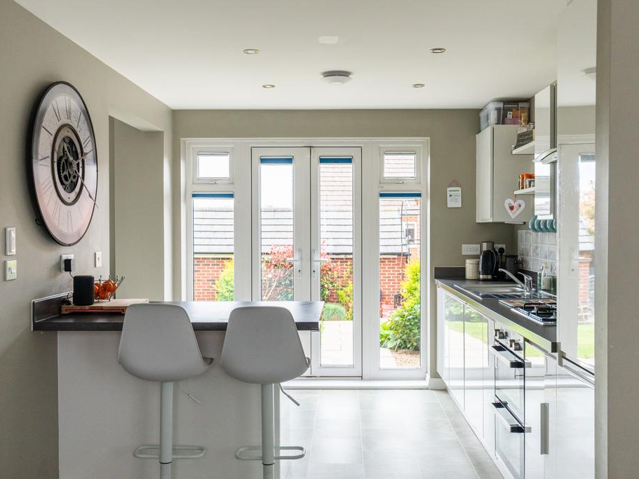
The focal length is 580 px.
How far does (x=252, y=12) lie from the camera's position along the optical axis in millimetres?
2799

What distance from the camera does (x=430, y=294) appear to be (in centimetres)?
512

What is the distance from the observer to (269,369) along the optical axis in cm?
257

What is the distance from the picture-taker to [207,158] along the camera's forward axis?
526 cm

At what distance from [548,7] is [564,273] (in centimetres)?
131

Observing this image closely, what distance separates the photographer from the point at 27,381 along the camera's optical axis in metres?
2.79

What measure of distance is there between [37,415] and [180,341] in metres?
0.90

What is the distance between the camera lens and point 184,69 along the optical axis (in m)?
3.80

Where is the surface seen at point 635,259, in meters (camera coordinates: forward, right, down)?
(1.71, 0.94, 0.06)

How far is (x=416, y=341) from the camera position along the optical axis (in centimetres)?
530

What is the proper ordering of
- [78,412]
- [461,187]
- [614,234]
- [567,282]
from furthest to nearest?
1. [461,187]
2. [78,412]
3. [567,282]
4. [614,234]

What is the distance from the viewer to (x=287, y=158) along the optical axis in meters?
5.24

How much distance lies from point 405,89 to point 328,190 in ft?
4.11

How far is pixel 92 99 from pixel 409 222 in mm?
2868

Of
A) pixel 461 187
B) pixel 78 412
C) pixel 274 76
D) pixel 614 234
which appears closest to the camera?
pixel 614 234

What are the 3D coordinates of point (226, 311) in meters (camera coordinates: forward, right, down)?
(3.07, -0.49, 0.38)

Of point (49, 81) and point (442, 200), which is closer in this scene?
point (49, 81)

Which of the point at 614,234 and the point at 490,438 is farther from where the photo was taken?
the point at 490,438

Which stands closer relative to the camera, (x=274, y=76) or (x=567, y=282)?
(x=567, y=282)

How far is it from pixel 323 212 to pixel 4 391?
123 inches

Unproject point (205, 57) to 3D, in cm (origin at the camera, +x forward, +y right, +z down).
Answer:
(354, -69, -110)

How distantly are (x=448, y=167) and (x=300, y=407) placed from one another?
2.37 metres

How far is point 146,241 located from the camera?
15.9 ft
